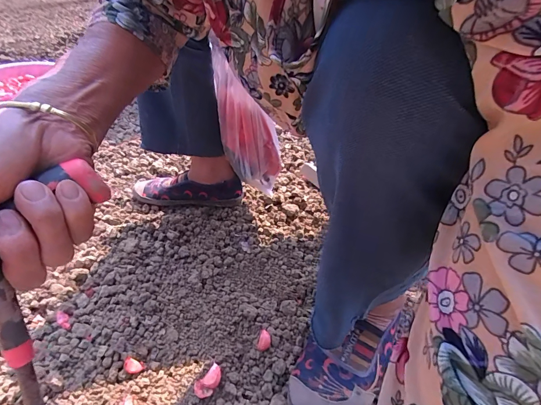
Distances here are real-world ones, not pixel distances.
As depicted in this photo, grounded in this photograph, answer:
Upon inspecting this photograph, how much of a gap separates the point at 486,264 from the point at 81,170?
217 millimetres

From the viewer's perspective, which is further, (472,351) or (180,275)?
(180,275)

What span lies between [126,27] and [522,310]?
33.4 cm

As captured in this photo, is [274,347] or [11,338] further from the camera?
[274,347]

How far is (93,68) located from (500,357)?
305mm

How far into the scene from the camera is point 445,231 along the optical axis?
16.5 centimetres

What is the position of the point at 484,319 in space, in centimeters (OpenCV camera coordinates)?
(8.7, 4.8, 14.0)

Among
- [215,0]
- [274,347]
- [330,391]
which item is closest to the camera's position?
[215,0]

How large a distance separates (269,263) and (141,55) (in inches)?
15.71

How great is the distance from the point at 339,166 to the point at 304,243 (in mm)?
443

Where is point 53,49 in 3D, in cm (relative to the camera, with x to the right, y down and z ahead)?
(-100.0, -70.8, 140.7)

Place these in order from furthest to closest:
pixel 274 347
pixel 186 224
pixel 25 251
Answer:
pixel 186 224 → pixel 274 347 → pixel 25 251

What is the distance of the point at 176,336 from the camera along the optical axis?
47.0 cm

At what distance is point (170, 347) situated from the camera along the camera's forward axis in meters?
0.46

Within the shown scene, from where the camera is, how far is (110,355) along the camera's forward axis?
0.43 metres

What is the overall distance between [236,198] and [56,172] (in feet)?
1.59

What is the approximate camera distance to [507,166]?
0.14 m

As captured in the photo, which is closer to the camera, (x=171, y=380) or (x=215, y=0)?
(x=215, y=0)

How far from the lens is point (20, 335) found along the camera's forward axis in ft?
0.61

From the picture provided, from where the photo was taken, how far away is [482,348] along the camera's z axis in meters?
0.14

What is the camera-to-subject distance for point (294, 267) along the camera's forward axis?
58.2cm

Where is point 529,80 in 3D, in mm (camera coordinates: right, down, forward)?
(82, -39, 111)

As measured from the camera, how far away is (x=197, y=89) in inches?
21.47
